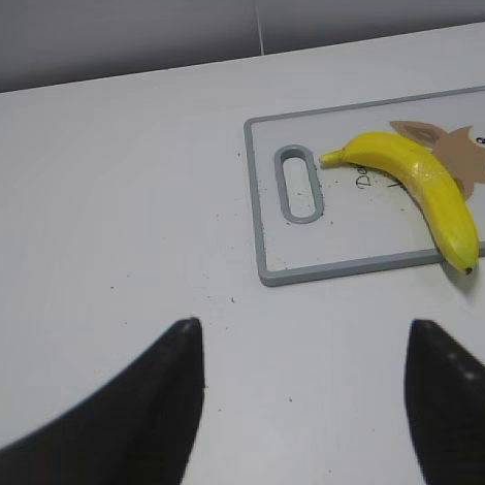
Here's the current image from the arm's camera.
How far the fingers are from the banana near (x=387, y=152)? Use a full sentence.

The gap from the gripper tips to the banana is around 384 millimetres.

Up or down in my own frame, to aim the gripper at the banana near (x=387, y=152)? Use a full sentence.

For pointing at the banana near (x=387, y=152), the required vertical shift in the gripper frame is down.

